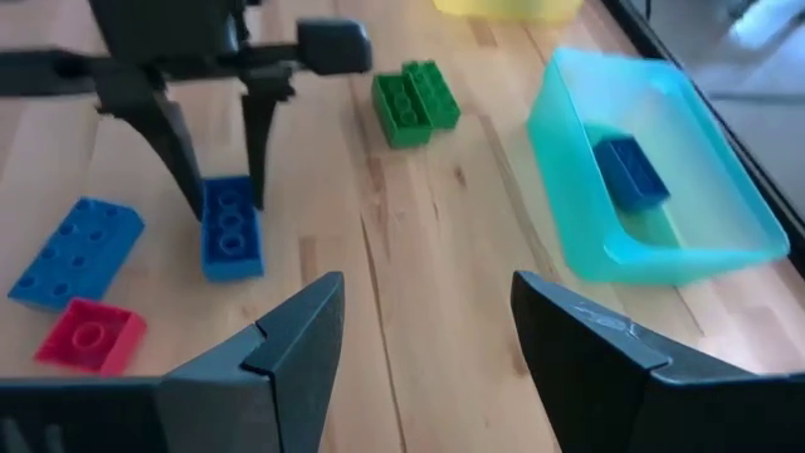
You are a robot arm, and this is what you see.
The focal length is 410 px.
**Question:** Pretend the robot grabs the red block at (91,344) and brings it to the teal bin at (711,233). Does the gripper carry it left or right in the frame?
**Answer:** right

**Question:** Is the hand placed to the right of the narrow blue block at (638,190)?
**Answer:** no

**Question:** The narrow blue block at (638,190) is the goal: which vertical direction on screen gets the red block at (91,344) there?
**Answer:** up

**Question:** Should the red block at (91,344) go down or up in the frame in order to reach the teal bin at (711,233)?
**Answer:** up

**Question:** The red block at (91,344) is fixed in place. Closer to the camera or farther from it: which way does the narrow blue block at (638,190) have to go to reach it?
**Answer:** closer

**Question:** With a forward move of 9 cm, do the fingertips end up beyond where they'd be level with the teal bin at (711,233)?
**Answer:** no

